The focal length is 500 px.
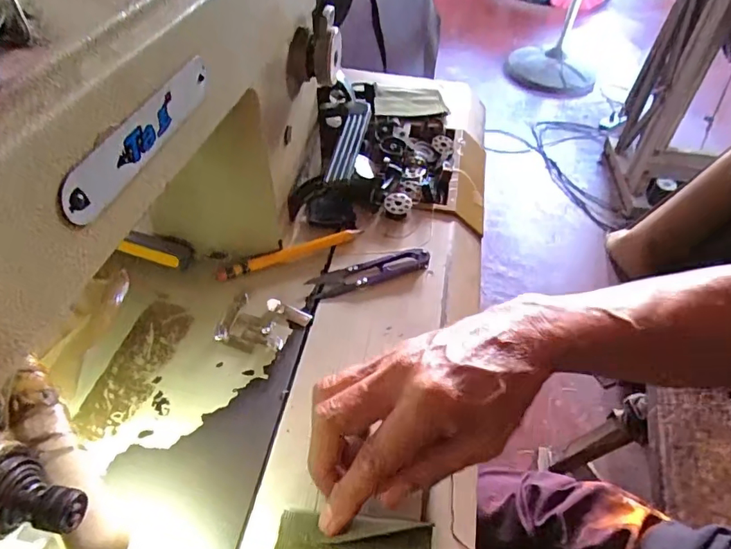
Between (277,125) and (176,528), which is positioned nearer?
(176,528)

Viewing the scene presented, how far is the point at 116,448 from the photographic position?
0.951 ft

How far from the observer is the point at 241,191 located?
1.179ft

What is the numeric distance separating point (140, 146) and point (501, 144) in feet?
6.324

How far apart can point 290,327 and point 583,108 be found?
237.3 centimetres

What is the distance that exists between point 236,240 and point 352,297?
0.103m

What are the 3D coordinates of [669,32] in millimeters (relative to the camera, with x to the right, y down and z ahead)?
(1060, -843, 1731)

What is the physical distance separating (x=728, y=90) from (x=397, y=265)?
5.748 feet

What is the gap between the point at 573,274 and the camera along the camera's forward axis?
1617mm

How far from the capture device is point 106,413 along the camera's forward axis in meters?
0.306

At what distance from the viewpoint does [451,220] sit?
17.70 inches

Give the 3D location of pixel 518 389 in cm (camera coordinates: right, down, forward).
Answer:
(7.8, 5.9, 25.4)

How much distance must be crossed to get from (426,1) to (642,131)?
0.971 metres

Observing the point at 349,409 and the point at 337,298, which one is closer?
the point at 349,409

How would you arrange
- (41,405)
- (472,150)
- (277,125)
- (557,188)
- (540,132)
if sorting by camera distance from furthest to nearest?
(540,132) → (557,188) → (472,150) → (277,125) → (41,405)

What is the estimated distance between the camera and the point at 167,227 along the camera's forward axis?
38.0 cm

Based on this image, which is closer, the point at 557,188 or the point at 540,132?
the point at 557,188

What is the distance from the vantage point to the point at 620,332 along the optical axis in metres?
0.292

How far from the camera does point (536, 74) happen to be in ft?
7.809

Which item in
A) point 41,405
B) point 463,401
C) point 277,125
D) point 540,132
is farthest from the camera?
point 540,132

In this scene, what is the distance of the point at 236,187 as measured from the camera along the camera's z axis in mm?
357

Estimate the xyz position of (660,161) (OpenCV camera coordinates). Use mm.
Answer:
(979, -375, 1651)

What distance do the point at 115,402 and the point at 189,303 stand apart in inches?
3.32
